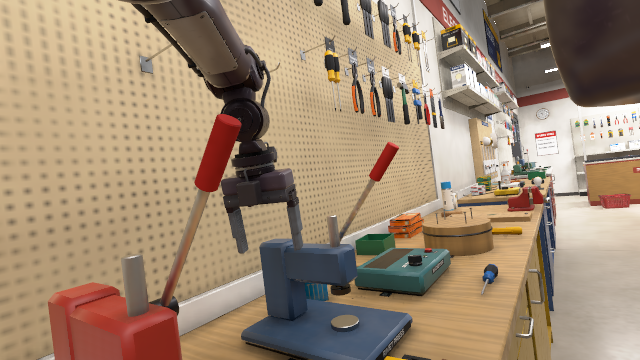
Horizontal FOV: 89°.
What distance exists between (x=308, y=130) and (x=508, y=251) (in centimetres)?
82.0

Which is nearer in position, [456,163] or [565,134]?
[456,163]

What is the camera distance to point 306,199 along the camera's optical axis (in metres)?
1.208

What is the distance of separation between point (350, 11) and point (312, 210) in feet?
3.469

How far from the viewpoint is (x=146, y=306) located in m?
0.340

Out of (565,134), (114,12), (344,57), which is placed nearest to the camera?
(114,12)

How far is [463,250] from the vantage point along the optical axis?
112.2 centimetres

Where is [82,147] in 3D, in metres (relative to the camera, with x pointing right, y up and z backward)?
(-0.474, 0.065, -0.655)

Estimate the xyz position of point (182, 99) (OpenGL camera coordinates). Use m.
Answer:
(-0.353, 0.207, -0.843)

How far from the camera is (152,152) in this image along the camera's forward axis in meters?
0.767

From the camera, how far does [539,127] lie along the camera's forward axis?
892.7cm

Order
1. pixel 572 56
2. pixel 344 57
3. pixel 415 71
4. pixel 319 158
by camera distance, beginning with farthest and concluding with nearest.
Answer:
pixel 415 71, pixel 344 57, pixel 319 158, pixel 572 56

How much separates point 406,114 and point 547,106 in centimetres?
915.9

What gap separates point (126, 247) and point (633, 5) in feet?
2.776

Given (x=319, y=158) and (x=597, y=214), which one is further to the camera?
(x=597, y=214)

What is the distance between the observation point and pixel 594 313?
2406mm

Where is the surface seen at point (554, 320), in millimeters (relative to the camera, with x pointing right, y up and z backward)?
(1698, -1018, -2378)

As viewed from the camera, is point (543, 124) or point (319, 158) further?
point (543, 124)

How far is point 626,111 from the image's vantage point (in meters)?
7.873

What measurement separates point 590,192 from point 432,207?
21.423 ft

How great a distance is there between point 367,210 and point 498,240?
1.836 feet

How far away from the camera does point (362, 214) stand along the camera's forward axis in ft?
5.019

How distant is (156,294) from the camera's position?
0.741 meters
